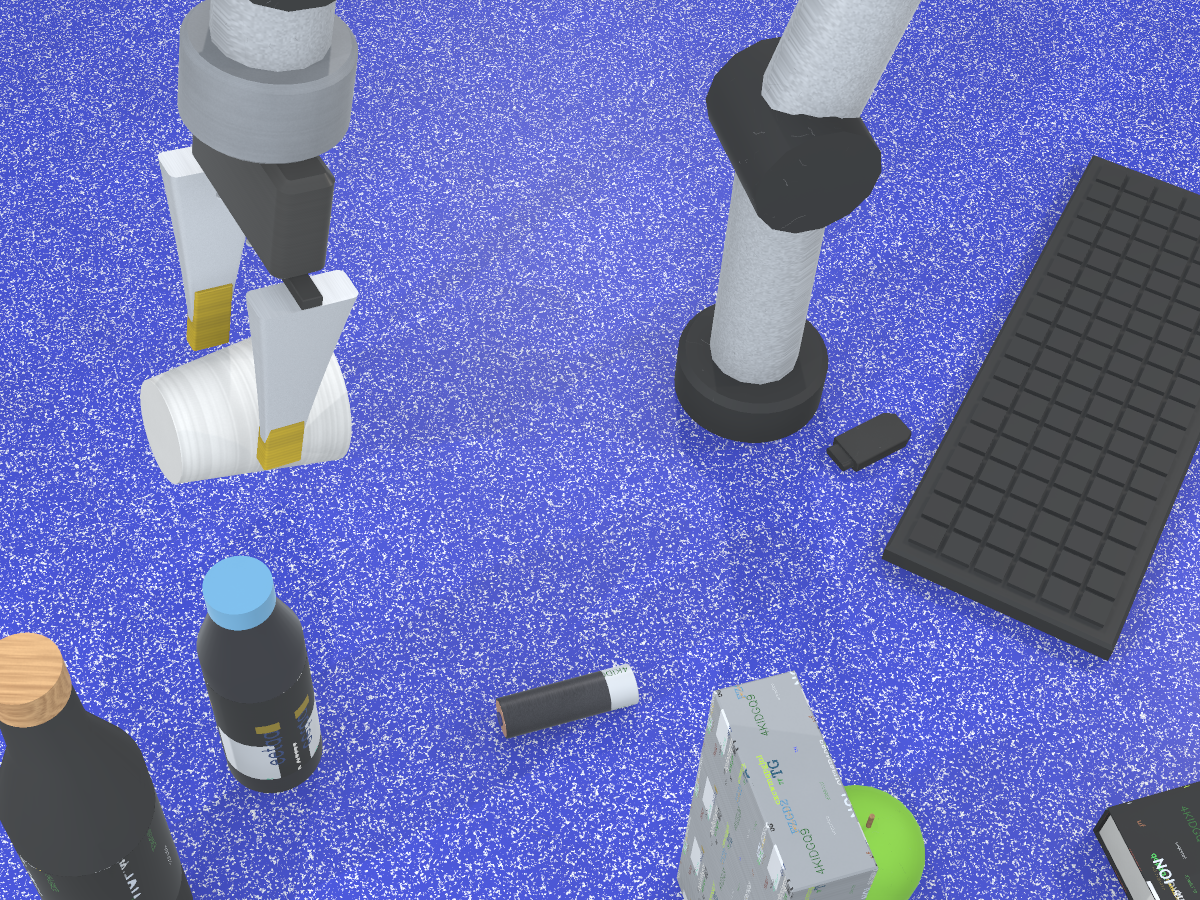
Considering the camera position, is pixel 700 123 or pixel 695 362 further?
pixel 700 123

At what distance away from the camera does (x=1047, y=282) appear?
106.4 centimetres

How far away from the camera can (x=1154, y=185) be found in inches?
44.08

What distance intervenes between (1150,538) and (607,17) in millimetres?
533

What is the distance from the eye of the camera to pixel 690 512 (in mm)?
969

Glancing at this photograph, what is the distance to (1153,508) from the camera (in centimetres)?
96.7

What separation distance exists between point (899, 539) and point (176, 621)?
0.389 meters

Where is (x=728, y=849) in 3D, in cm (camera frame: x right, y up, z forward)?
(5.3, -16.6, 72.3)

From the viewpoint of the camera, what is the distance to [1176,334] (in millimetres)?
1042

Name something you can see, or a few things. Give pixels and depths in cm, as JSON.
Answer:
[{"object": "box", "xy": [770, 805], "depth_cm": 66.2}, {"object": "keyboard", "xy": [1073, 421], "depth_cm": 99.8}]

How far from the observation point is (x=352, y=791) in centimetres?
85.8

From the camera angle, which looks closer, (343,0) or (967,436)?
(967,436)

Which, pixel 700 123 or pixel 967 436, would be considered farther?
pixel 700 123

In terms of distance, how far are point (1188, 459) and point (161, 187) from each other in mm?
646

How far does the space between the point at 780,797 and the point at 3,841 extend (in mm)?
397

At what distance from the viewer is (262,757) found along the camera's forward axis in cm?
82.5

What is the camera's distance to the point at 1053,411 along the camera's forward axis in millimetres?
1002

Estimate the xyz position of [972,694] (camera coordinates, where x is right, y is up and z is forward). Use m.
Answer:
(0.194, -0.127, 0.907)
